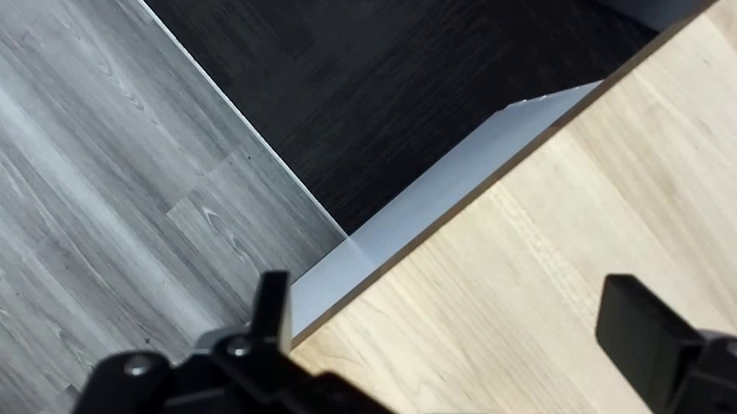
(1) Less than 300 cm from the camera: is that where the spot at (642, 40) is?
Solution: Yep.
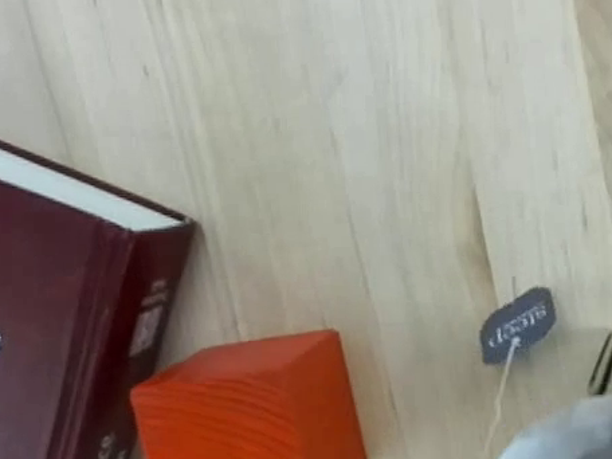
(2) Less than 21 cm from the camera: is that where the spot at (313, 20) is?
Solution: Nope.
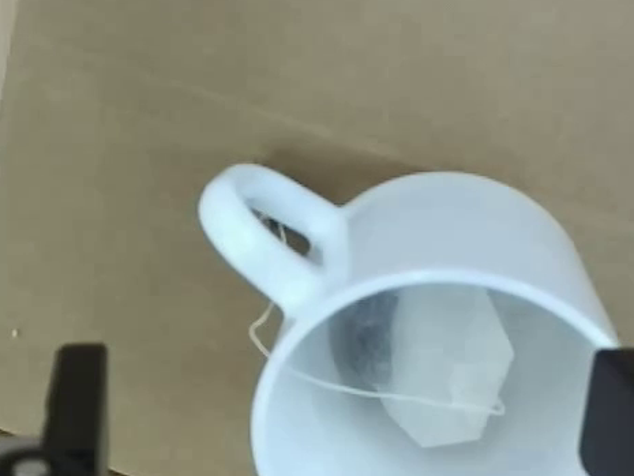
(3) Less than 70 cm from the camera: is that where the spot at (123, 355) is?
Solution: Yep.
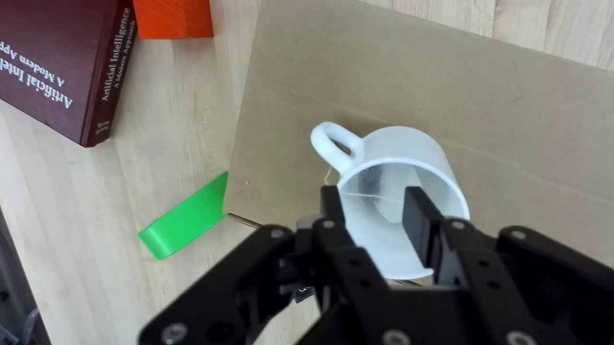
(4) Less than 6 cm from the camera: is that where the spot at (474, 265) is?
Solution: Nope.
